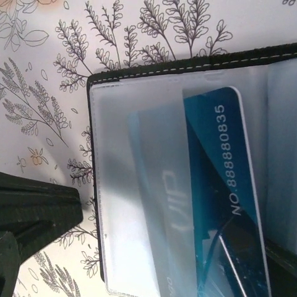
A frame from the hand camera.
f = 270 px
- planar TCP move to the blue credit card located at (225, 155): right 2.8 cm, up 3.7 cm
